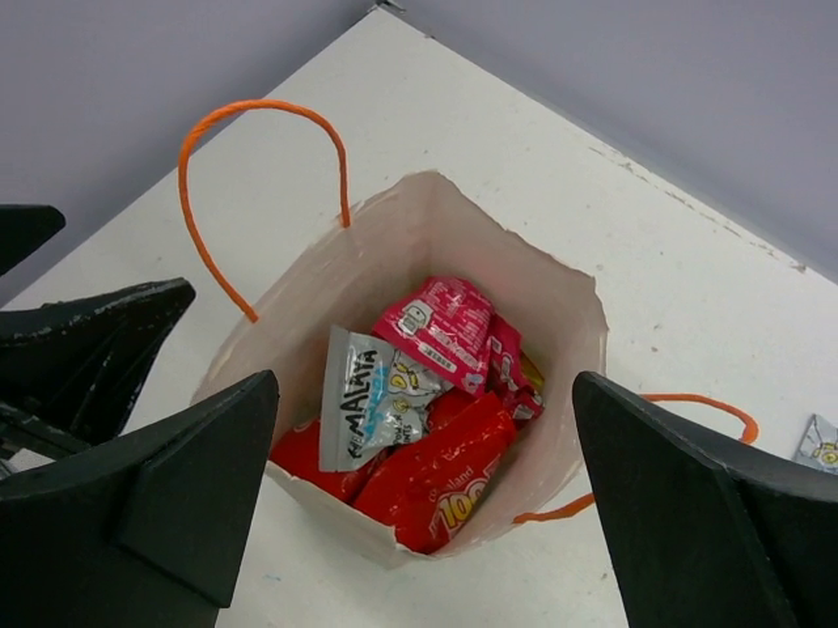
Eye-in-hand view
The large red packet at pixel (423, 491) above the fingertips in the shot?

no

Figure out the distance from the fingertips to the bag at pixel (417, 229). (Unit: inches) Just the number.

8.7

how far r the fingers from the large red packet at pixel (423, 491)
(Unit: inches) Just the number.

9.2

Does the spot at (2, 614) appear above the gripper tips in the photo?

no

